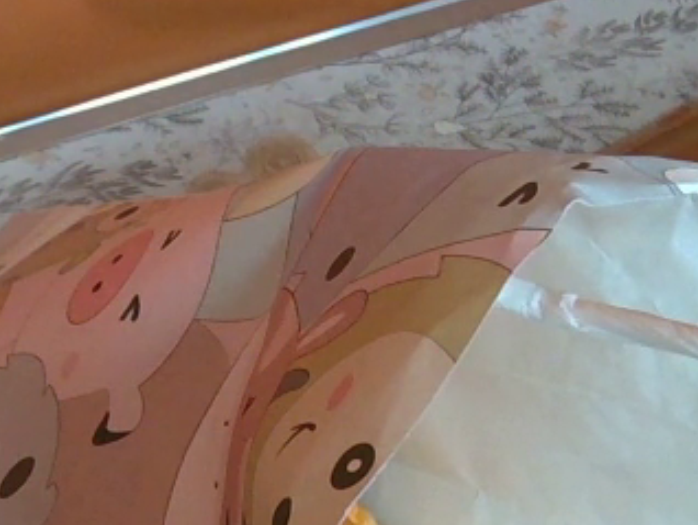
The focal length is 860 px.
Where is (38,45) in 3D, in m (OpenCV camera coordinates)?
(-0.173, -0.121, 0.470)

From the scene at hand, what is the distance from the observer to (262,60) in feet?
1.702

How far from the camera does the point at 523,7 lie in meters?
0.550

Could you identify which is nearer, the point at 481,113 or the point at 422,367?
the point at 422,367

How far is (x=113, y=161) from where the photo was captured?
0.460 m

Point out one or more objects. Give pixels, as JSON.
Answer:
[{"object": "bag", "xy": [49, 468]}]

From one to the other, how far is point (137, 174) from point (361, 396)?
373 mm

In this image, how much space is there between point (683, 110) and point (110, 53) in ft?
1.058

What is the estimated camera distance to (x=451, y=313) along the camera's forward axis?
4.38 inches

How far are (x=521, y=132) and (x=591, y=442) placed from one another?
317 millimetres

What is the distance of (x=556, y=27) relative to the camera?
536mm

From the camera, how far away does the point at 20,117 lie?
1.638 feet

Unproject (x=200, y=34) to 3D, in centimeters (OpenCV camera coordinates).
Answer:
(-8.9, -13.5, 51.5)

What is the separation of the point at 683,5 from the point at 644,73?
0.068 m

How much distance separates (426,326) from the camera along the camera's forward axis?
11.2 centimetres

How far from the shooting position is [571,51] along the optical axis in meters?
0.524
